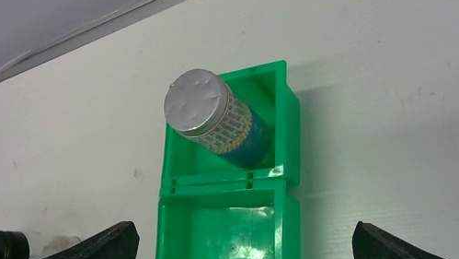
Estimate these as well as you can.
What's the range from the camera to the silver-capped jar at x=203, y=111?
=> Roughly 29.3 centimetres
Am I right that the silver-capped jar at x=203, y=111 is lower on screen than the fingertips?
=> No
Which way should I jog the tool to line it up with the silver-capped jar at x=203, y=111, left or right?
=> Left
